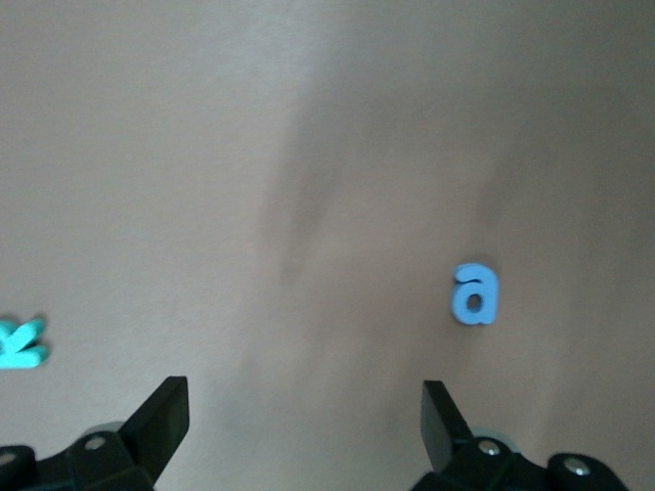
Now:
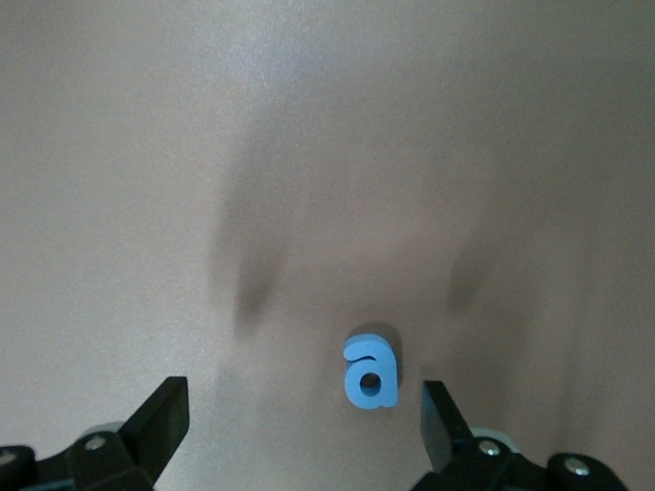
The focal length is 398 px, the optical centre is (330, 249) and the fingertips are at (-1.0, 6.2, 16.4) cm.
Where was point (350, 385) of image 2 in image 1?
[458, 303]
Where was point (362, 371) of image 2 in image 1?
[469, 292]
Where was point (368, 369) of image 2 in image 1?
[474, 290]
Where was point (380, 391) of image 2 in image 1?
[482, 309]
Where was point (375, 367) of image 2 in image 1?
[480, 289]
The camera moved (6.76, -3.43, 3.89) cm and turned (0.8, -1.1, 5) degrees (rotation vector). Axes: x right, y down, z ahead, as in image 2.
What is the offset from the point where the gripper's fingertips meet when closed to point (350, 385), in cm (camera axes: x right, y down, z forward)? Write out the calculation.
Same point in image 1: (458, 303)
Lens distortion: small
With the camera's turn undone = (458, 303) rotated by (-0.8, 1.1, -5) degrees = (471, 297)
Disparity in x = 471 − 350 = 121 px
Pixels from centre = 471 − 330 = 141 px
Depth = (focal length × move right − pixels from centre × move ahead) ÷ disparity = (398 × 6.76 − 141 × 3.89) ÷ 121 = (2690.48 − 548.49) ÷ 121 = 2141.99 ÷ 121 = 17.7 cm
Right of the camera = (x − centre x) × depth ÷ focal length = (350 − 330) × 17.7 ÷ 398 = 0.9 cm
Down from the camera = (y − centre y) × depth ÷ focal length = (385 − 249) × 17.7 ÷ 398 = 6.0 cm
From the fingertips = (right, down, depth) − fingertips = (0.9, 6.0, 17.7) − (-1.0, 6.2, 16.4) = (1.9, -0.2, 1.3) cm
Between the fingers? maybe
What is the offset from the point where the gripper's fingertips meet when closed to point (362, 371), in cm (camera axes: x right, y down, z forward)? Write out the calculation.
Same point in image 1: (469, 292)
Lens distortion: small
With the camera's turn undone = (469, 292) rotated by (-0.8, 1.1, -5) degrees = (481, 285)
Disparity in x = 481 − 362 = 119 px
Pixels from centre = 481 − 330 = 151 px
Depth = (focal length × move right − pixels from centre × move ahead) ÷ disparity = (398 × 6.76 − 151 × 3.89) ÷ 119 = (2690.48 − 587.39) ÷ 119 = 2103.09 ÷ 119 = 17.7 cm
Right of the camera = (x − centre x) × depth ÷ focal length = (362 − 330) × 17.7 ÷ 398 = 1.4 cm
Down from the camera = (y − centre y) × depth ÷ focal length = (371 − 249) × 17.7 ÷ 398 = 5.4 cm
From the fingertips = (right, down, depth) − fingertips = (1.4, 5.4, 17.7) − (-1.0, 6.2, 16.4) = (2.4, -0.8, 1.3) cm
Between the fingers? maybe
